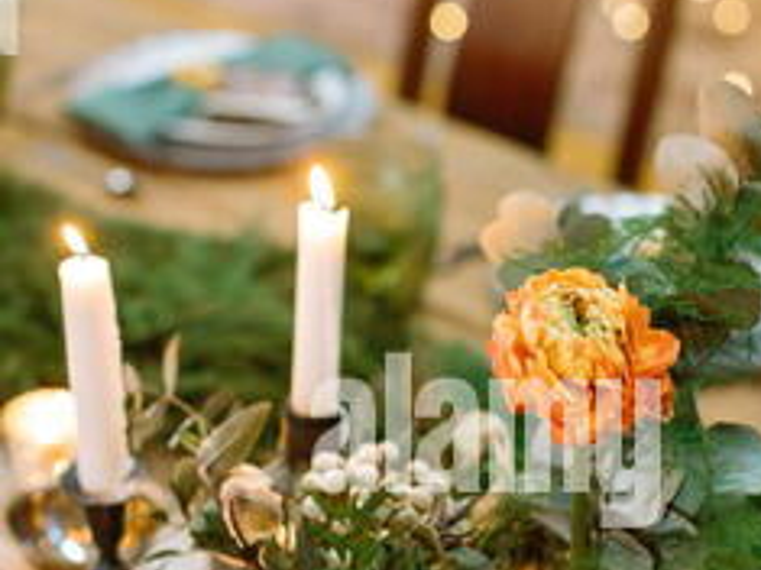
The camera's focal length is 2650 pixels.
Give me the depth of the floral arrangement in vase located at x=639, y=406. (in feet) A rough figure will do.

4 feet

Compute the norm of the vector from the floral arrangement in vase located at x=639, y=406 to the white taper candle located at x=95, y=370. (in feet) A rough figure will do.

1 foot

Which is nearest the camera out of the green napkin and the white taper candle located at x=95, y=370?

the white taper candle

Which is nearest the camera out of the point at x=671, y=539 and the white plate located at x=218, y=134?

the point at x=671, y=539

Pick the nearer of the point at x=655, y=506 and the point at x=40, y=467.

the point at x=655, y=506

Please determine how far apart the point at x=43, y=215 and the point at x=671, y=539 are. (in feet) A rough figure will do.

3 feet

